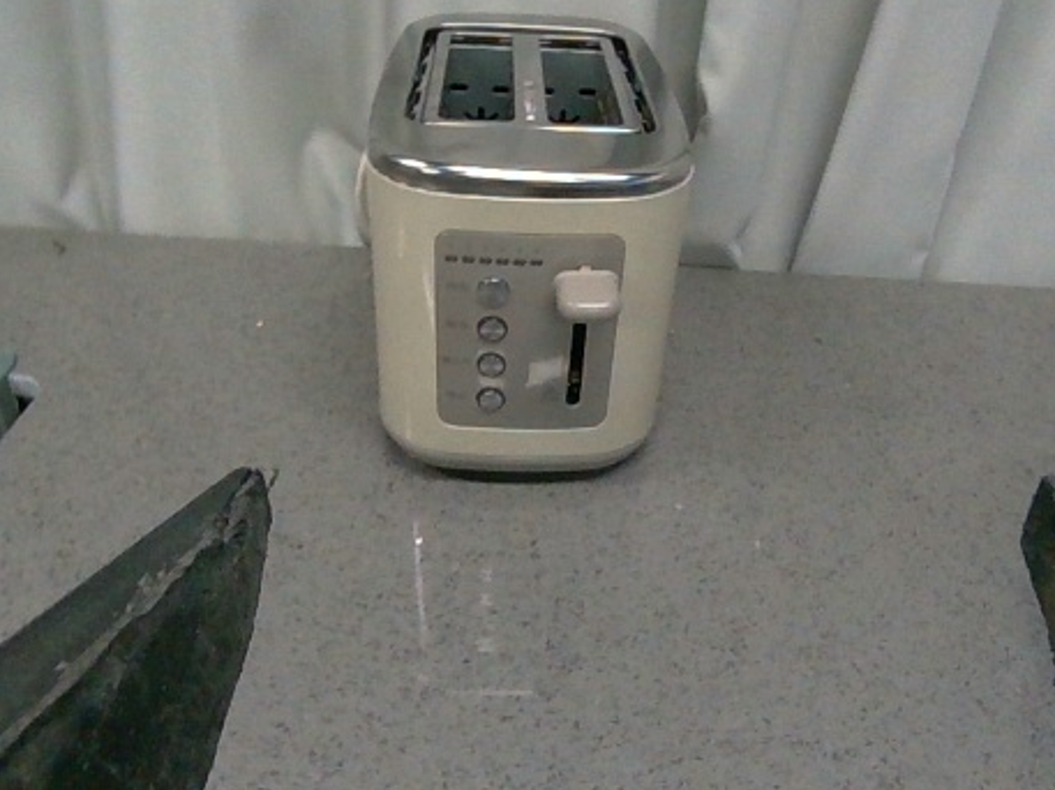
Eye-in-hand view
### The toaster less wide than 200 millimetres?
Yes.

